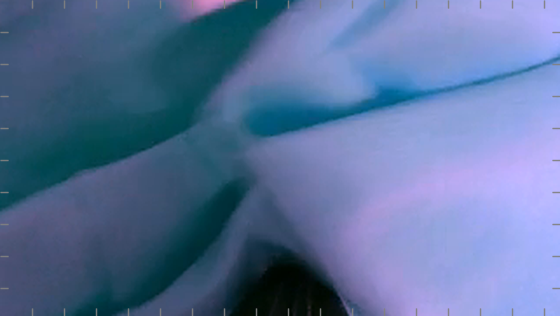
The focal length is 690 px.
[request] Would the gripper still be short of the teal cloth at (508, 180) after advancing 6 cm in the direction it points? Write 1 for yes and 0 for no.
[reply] 0
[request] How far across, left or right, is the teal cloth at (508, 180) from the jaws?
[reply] right: 4.9 cm
